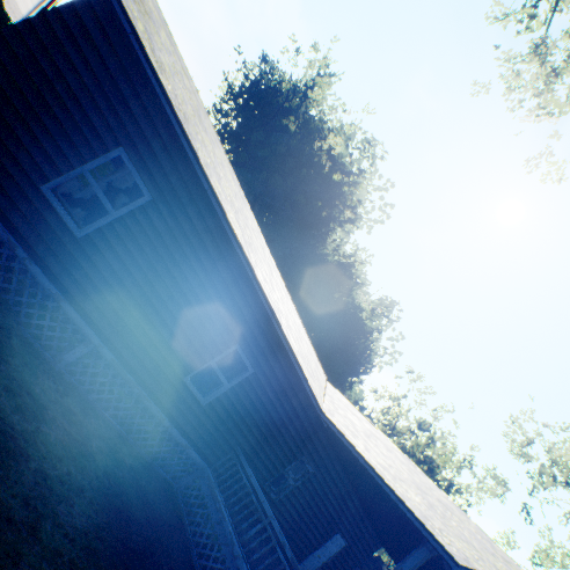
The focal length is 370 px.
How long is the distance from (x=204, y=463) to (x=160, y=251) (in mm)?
6015

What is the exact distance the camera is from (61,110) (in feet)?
20.9

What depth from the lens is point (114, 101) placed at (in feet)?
21.9

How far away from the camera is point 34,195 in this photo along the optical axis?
6520mm

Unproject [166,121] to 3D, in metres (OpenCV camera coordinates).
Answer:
(-2.20, -3.01, 7.02)

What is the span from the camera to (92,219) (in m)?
15.9

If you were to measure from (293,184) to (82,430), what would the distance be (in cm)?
3666

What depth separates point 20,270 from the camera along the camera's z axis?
22.4 feet

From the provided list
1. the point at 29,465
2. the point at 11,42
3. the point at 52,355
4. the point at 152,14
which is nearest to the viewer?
the point at 29,465

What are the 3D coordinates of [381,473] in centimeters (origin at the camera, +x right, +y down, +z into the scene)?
(208, 407, 780)

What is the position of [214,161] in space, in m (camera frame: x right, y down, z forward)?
(-1.59, -2.76, 8.53)

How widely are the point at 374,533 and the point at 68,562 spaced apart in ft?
47.1

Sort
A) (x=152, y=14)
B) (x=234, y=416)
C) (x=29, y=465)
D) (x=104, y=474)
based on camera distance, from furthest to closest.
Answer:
(x=234, y=416) > (x=152, y=14) > (x=104, y=474) > (x=29, y=465)

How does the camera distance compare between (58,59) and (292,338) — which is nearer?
(58,59)

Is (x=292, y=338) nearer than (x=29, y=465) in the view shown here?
No

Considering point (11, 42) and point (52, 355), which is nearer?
point (11, 42)

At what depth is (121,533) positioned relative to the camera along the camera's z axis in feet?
19.7

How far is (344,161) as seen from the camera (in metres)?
46.9

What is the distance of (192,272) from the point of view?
822cm

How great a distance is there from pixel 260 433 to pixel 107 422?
13.9 ft

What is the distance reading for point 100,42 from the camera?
6.35 metres

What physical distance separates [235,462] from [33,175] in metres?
8.69

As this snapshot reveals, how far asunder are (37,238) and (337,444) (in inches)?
357
